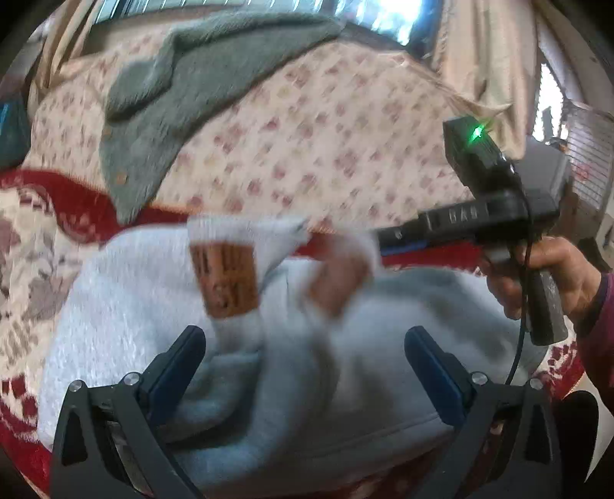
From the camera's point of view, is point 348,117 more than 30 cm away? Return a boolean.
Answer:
True
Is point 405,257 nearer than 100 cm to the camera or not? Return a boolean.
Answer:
True
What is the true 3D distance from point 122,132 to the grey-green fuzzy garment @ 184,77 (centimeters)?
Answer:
Approx. 16.8 cm
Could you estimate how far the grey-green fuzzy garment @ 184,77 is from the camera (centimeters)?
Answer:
Approx. 32.5 cm
